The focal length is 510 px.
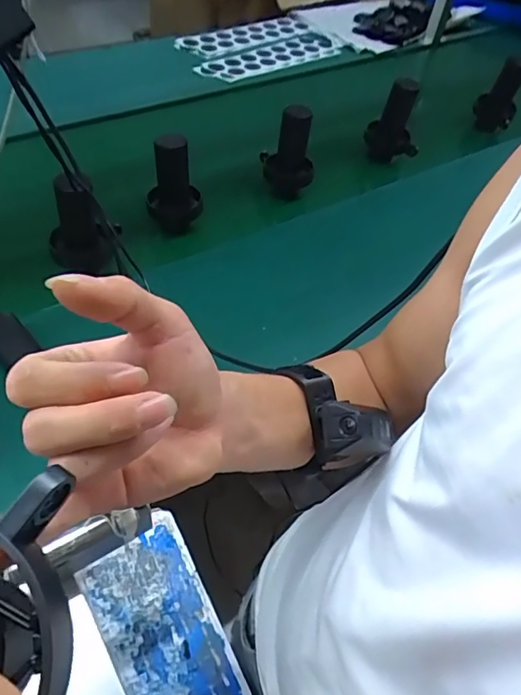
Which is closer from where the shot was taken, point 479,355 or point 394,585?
point 479,355

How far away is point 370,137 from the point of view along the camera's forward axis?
109.9 cm

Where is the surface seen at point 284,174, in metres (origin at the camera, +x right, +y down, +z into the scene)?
(0.046, -0.340, 1.010)

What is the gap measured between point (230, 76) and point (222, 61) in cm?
5.5

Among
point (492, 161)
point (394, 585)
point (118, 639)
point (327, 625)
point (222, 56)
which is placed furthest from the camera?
point (222, 56)

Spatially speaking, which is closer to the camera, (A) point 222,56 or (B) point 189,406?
(B) point 189,406

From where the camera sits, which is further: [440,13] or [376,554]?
[440,13]

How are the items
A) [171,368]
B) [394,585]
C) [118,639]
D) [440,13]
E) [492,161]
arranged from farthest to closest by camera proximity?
[440,13] > [492,161] > [118,639] > [394,585] > [171,368]

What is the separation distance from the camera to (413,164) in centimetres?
131.6

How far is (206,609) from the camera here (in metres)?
0.554

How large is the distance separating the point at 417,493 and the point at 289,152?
0.827m

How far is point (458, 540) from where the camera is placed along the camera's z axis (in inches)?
9.48

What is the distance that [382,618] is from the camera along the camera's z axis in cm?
27.6

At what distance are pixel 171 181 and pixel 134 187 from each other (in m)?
0.216

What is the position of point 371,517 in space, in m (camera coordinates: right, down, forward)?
(0.070, 0.107, 0.321)

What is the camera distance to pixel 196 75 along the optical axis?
1.354 meters

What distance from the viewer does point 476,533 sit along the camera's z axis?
232mm

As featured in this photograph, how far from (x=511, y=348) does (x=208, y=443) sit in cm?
14.7

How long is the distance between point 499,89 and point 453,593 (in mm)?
1329

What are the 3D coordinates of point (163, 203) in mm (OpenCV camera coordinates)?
(-167, -247, 875)

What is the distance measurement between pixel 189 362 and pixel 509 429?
143mm

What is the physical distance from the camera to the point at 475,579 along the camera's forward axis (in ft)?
0.748

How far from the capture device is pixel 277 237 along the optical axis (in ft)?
3.135
